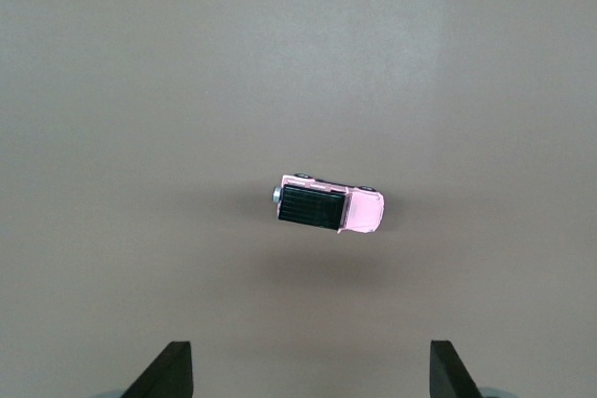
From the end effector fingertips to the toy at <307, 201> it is 29.8 cm.
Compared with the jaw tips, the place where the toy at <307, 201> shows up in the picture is higher.
